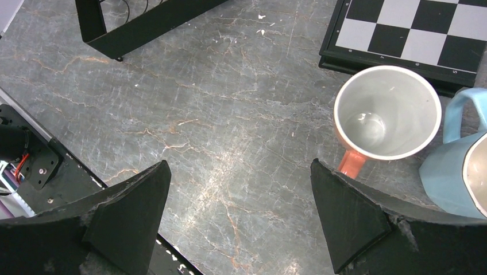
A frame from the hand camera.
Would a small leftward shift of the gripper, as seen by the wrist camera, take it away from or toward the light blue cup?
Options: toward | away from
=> away from
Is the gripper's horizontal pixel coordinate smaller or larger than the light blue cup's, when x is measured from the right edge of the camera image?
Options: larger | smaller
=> larger
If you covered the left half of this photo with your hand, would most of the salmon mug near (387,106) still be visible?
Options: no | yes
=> yes
